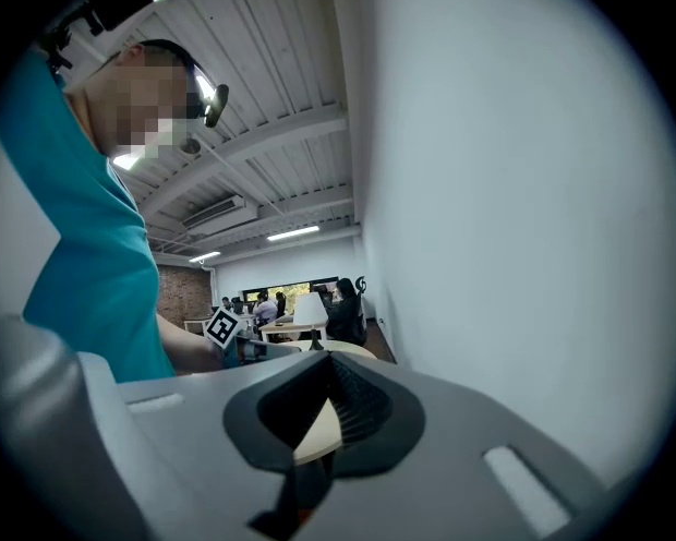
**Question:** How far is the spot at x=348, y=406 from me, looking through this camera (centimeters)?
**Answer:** Around 8.5 centimeters

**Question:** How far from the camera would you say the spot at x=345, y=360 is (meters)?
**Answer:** Around 0.097 meters

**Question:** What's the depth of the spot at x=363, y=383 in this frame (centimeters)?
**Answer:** Around 7.5 centimeters

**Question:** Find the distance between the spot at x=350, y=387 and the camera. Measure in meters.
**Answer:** Around 0.084 meters

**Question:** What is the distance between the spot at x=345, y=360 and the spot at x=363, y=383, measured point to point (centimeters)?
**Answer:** Around 2.3 centimeters

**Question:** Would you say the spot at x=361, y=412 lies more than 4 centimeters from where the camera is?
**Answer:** Yes

